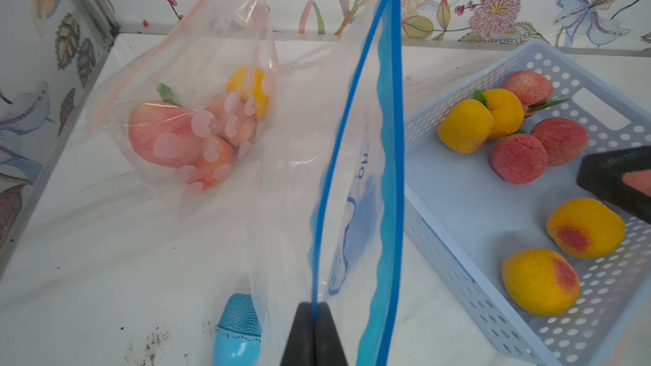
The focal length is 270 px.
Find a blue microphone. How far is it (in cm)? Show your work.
Position in the image: (239, 328)
Opposite edges: (213, 351), (257, 358)
Span in the image = √((257 − 213)² + (358 − 351)²) = 45 px
Actual span ≈ 3.8 cm
Distance = focal length × actual span / span in the image = 270 × 3.8 / 45 = 22.8 cm
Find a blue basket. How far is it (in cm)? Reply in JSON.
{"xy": [475, 219], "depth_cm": 33.7}
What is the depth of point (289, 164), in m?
0.364
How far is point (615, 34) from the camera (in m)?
0.539
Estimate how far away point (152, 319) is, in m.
0.274
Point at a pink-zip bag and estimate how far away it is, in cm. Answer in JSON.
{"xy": [184, 107], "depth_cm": 24.4}
